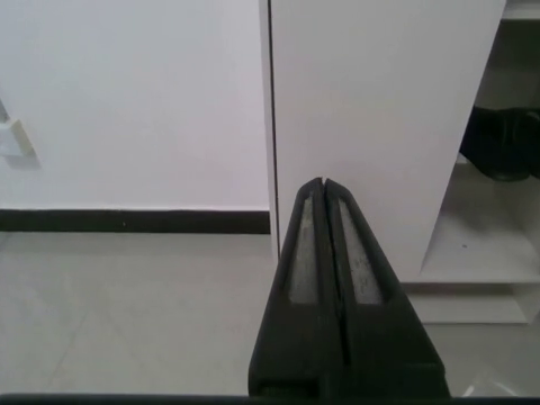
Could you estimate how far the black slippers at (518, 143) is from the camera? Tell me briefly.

I'd say 59.2cm.

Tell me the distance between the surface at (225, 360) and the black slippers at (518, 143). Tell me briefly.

They're about 68.5cm apart.

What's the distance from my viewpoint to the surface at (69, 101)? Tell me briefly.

Roughly 82.3cm from the viewpoint.

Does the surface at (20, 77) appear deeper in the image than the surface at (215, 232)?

No

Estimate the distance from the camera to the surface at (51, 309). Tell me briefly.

It's roughly 85.9cm from the lens.

